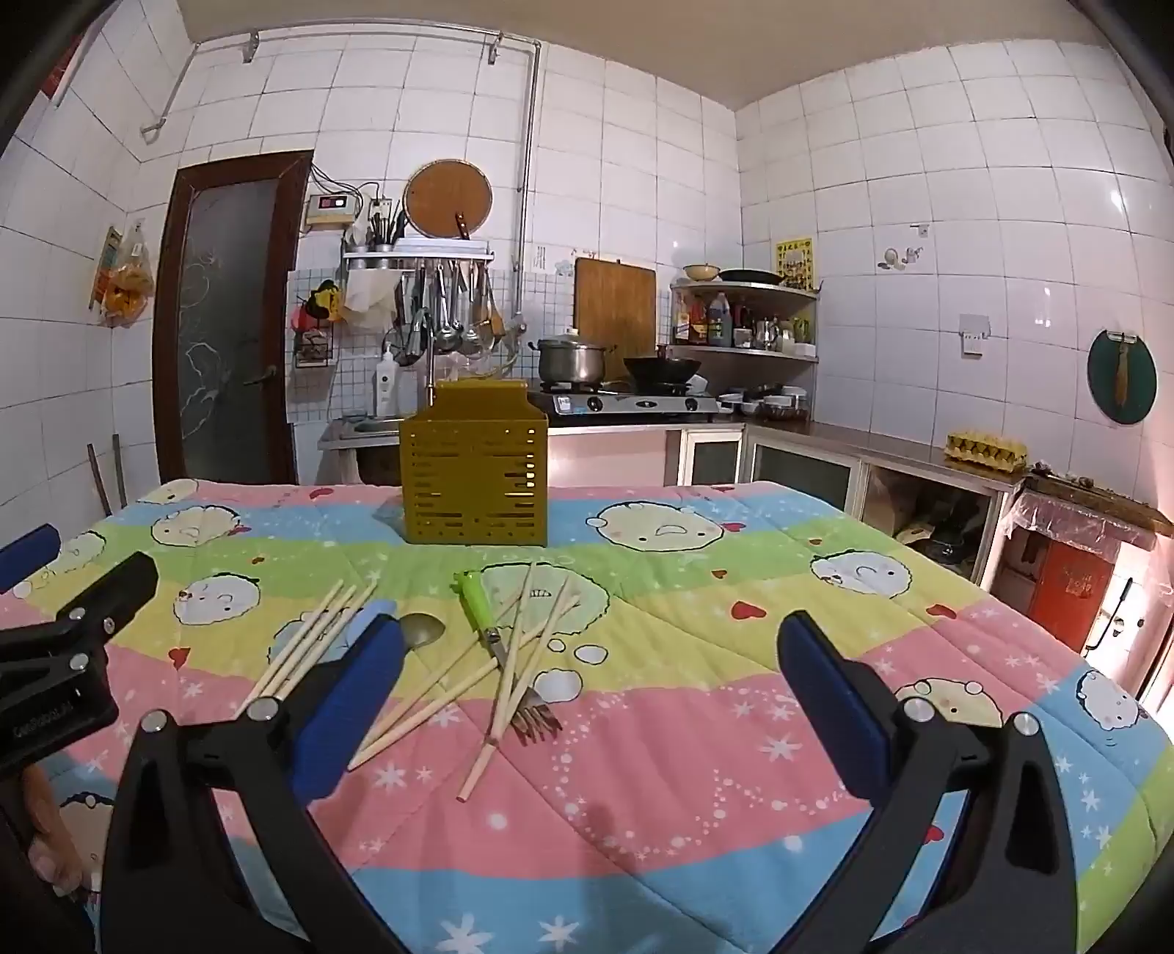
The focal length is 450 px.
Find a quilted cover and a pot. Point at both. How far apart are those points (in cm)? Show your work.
Quilted cover: pixel (687, 816), depth ≈ 15.3 cm
Pot: pixel (569, 359), depth ≈ 154.3 cm
Difference in the image plane ≈ 58.4 cm
Depth difference = 154.3 - 15.3 = 139.0 cm
Straight-line distance = √(difference in the image plane² + depth difference²) = √(58.4² + 139.0²) = 150.8 cm
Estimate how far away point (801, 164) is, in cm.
178.0
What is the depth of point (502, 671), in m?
0.25
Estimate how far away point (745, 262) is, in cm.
229.9
